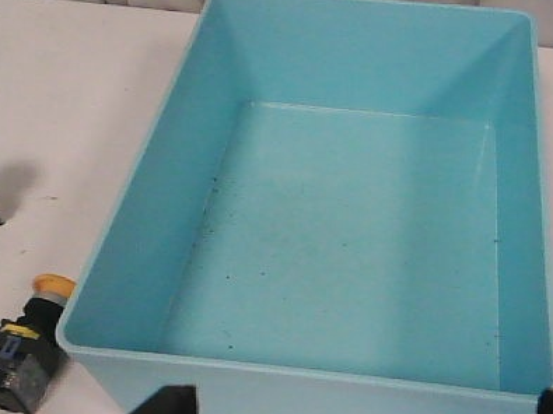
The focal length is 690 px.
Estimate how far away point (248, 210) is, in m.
0.506
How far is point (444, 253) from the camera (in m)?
0.493
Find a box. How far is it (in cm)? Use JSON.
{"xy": [319, 255], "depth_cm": 48.4}
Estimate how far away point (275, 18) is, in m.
0.515
